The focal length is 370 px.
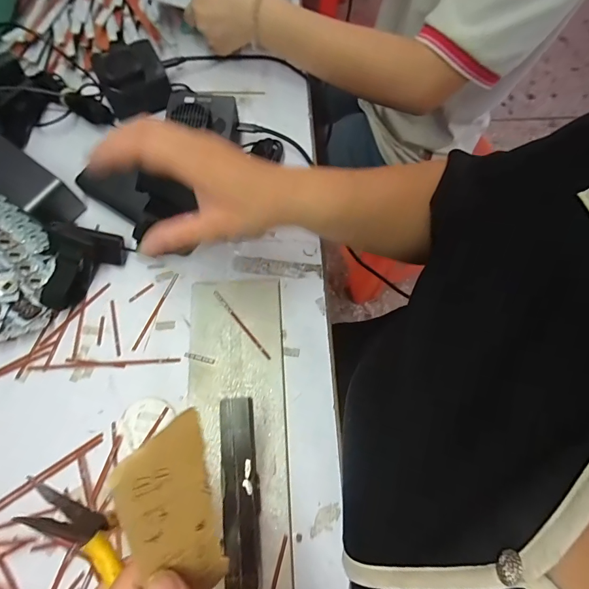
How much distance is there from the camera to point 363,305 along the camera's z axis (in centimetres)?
123.1

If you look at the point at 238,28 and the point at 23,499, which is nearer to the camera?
the point at 23,499

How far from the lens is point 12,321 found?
365 millimetres

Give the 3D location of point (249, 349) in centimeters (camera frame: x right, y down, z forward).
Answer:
(-4.5, 5.3, 36.0)

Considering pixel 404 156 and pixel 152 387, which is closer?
pixel 152 387

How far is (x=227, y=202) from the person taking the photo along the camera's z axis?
0.264 m

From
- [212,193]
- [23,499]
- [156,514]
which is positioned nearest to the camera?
[156,514]

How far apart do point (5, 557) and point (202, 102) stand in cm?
47.7

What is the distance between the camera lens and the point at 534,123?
63.19 inches

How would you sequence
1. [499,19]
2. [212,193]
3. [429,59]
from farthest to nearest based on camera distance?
1. [429,59]
2. [499,19]
3. [212,193]

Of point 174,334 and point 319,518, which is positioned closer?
point 319,518

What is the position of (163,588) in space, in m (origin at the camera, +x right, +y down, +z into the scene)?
(-0.065, 0.144, 0.182)

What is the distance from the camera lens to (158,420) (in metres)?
0.345

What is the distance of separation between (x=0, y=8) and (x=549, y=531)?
80.2cm

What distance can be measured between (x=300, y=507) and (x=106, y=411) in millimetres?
201

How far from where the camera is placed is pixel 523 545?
170 mm

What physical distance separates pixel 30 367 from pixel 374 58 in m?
0.498

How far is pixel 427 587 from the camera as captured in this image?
19.3 centimetres

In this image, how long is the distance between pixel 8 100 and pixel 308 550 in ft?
1.905

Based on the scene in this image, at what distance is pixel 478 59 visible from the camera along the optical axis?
16.31 inches

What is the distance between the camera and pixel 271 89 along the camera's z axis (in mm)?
479

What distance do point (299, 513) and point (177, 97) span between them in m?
0.451

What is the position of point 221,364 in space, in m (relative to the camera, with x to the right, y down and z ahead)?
(-0.071, 0.067, 0.355)
